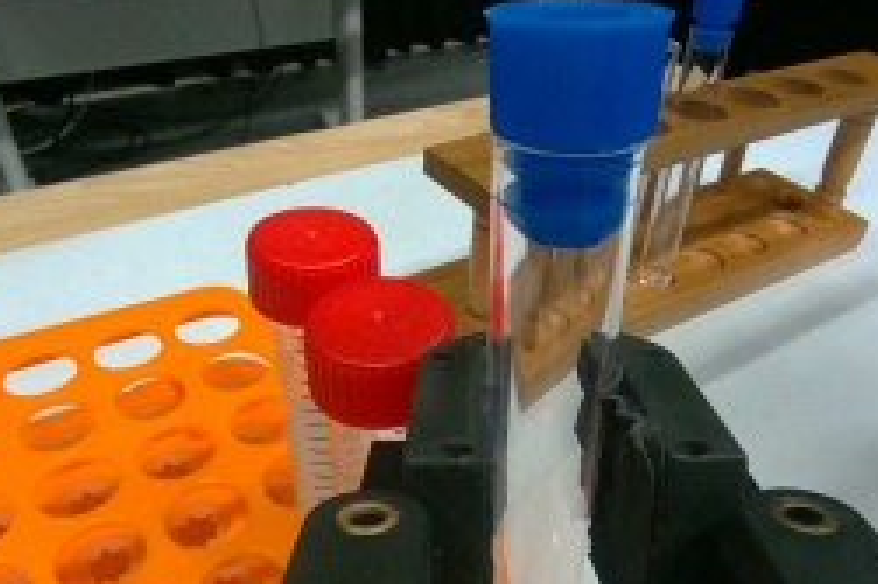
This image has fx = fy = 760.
the blue cap seen at (575, 47) - width	1.3 cm
